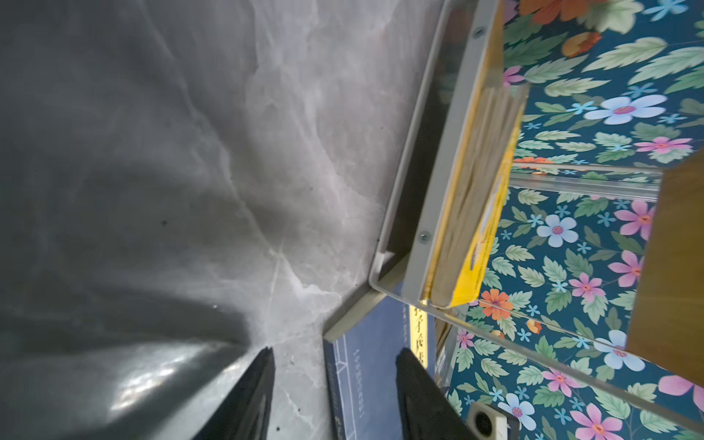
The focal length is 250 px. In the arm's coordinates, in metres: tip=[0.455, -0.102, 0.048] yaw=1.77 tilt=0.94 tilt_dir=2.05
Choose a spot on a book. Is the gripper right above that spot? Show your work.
Book: at (382, 326)
Spot straight below the gripper: (291, 331)
Error right in the picture ≈ 0.067 m
Error up in the picture ≈ -0.031 m (measured in the arm's xy plane; from this camera angle, the point appears above the landing spot)
Picture right, in the arm's axes = (cos(yaw), sin(yaw)) = (cos(1.77), sin(1.77)) = (-0.198, 0.980)
Picture up, in the arm's axes = (-sin(yaw), cos(yaw)) = (-0.980, -0.198)
Move = error right × picture right + error up × picture up = 0.067 × (-0.198, 0.980) + (-0.031) × (-0.980, -0.198) = (0.017, 0.072) m
Goal = tip + move = (0.455, -0.102) + (0.017, 0.072) = (0.472, -0.030) m
Length of the move = √(0.017² + 0.072²) = 0.074 m
Lined up (within 0.02 m)? 0.074 ≥ 0.02, so no
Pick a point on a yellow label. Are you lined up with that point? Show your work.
Yellow label: at (421, 329)
Spot straight below the gripper: (291, 331)
Error right in the picture ≈ 0.129 m
Error up in the picture ≈ -0.067 m
Picture right, in the arm's axes = (cos(yaw), sin(yaw)) = (cos(1.77), sin(1.77)) = (-0.198, 0.980)
Picture up, in the arm's axes = (-sin(yaw), cos(yaw)) = (-0.980, -0.198)
Move = error right × picture right + error up × picture up = 0.129 × (-0.198, 0.980) + (-0.067) × (-0.980, -0.198) = (0.040, 0.140) m
Goal = tip + move = (0.455, -0.102) + (0.040, 0.140) = (0.495, 0.038) m
Length of the move = √(0.040² + 0.140²) = 0.146 m
Lined up (within 0.02 m)? 0.146 ≥ 0.02, so no
